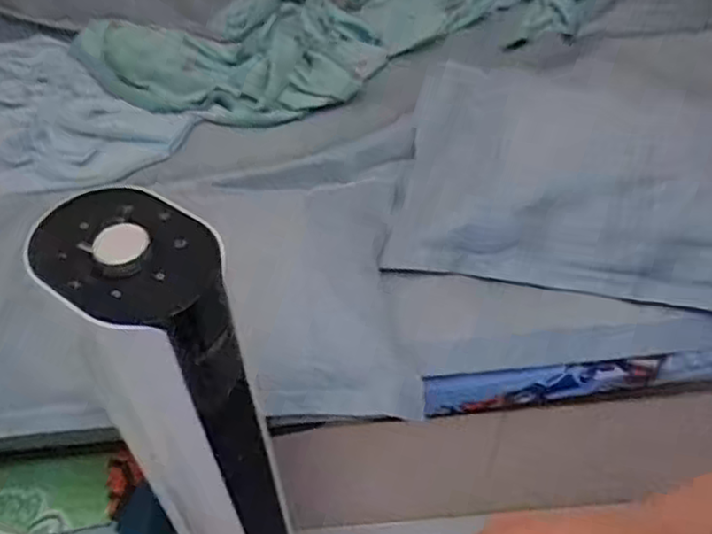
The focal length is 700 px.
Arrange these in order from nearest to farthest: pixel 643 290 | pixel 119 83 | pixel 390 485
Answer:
pixel 643 290, pixel 390 485, pixel 119 83

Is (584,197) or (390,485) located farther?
(390,485)

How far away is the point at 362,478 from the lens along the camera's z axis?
1408 mm

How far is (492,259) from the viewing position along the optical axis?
44.81 inches

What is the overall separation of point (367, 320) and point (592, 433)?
2.073 feet

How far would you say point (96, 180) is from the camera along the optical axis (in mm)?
1411

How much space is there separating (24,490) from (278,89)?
92.3 cm

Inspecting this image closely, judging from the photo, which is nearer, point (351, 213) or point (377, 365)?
point (377, 365)

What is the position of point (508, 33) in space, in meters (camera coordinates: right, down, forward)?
(0.332, -0.510, 1.596)

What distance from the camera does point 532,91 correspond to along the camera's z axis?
149.9 cm

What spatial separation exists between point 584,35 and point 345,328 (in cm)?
108.1

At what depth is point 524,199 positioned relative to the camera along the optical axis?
115.1cm

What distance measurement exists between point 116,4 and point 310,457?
156.4 centimetres

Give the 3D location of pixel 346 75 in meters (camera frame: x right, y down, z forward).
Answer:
(-0.023, -0.423, 1.584)

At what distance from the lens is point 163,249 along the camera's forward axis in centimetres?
50.5

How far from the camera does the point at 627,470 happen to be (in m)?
1.444

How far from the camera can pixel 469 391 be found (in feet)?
3.550

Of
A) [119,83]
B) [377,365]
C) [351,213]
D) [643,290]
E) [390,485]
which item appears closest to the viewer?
[377,365]

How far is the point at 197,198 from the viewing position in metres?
1.309

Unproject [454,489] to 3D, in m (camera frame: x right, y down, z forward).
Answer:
(0.202, 0.457, 1.438)

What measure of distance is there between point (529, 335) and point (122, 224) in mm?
747

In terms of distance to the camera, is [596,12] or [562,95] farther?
[596,12]

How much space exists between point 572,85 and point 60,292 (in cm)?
127.7
